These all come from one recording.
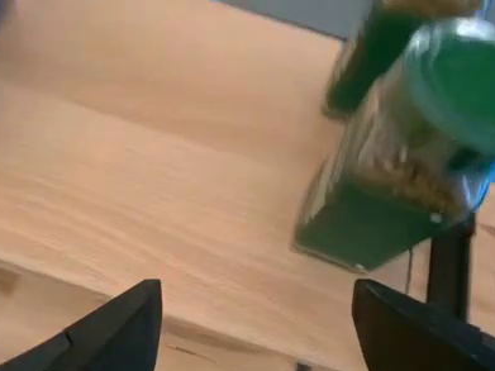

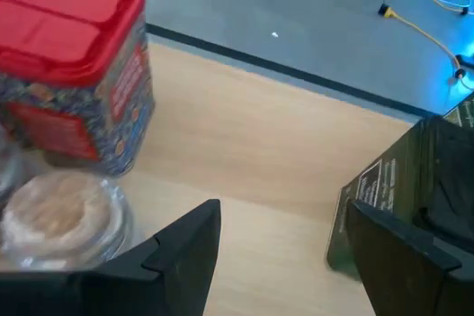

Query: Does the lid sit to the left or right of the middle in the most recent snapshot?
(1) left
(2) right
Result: (1) left
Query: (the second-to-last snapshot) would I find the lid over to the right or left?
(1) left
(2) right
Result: (2) right
